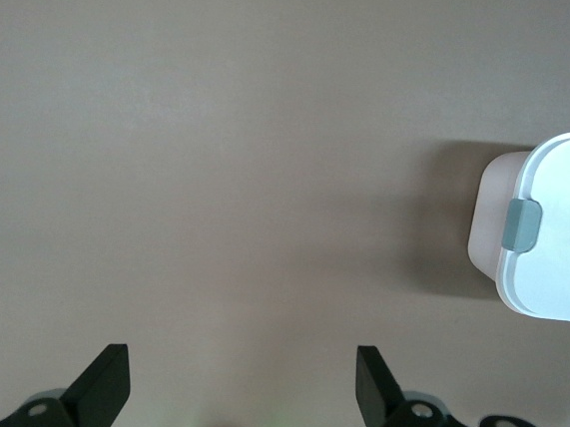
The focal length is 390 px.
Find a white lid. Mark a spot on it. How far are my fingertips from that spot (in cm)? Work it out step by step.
Where the fingertips would meet: pixel (242, 366), depth ≈ 16.4 cm
White lid: pixel (539, 278), depth ≈ 49.1 cm
Ahead = object depth − fingertip depth = 49.1 − 16.4 = 32.7 cm
Right of the fingertips ≈ 36.0 cm
Down from the fingertips ≈ 1.2 cm
Total distance = √(ahead² + right² + down²) = √(32.7² + 36.0² + 1.2²) = 48.6 cm
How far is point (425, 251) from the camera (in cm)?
63.8
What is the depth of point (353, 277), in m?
0.65
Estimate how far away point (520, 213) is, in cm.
46.4
